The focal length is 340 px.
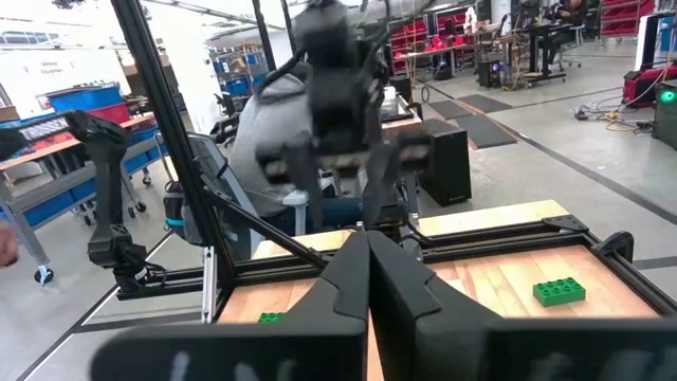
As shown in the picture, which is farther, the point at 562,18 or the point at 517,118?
the point at 562,18

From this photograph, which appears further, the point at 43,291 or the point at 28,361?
the point at 43,291

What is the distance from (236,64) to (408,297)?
18.459 ft

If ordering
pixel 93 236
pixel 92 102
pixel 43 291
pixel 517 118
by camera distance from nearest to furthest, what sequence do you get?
pixel 93 236 < pixel 43 291 < pixel 92 102 < pixel 517 118

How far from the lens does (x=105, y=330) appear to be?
6.550 feet

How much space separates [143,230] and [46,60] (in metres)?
2.710

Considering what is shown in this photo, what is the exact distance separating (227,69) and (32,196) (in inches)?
123.73

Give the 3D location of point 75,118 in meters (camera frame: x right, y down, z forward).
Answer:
(-0.556, -0.147, 0.720)

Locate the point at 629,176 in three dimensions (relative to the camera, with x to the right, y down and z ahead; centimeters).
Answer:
(212.0, -7.9, 244.7)

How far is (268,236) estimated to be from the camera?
2.279 ft

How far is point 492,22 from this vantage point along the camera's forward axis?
5313 mm

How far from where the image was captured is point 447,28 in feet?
17.704

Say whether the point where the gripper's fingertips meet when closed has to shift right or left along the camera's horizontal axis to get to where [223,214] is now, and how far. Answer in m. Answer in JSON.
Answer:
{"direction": "left", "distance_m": 0.242}

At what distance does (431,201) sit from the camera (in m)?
2.674

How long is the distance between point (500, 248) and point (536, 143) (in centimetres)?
322.7

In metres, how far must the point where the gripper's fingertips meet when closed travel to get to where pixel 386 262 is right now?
0.027

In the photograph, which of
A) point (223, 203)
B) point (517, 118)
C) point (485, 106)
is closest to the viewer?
point (223, 203)

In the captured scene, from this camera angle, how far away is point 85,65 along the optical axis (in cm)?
438.0

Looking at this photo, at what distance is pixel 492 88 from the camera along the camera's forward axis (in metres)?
5.909

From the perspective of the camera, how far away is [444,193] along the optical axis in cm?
252.5

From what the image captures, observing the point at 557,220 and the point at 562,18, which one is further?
the point at 562,18

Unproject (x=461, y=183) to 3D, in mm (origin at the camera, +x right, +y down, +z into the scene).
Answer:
(921, -27, 2521)

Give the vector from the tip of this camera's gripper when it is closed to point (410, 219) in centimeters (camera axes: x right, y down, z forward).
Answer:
(15.8, 5.5, 66.9)

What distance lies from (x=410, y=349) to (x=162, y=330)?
0.149 feet

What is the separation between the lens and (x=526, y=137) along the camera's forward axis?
11.763ft

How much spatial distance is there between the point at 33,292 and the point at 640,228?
412.7 cm

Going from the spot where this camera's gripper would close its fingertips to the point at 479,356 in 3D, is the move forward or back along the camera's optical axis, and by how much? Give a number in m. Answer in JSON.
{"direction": "back", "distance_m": 0.069}
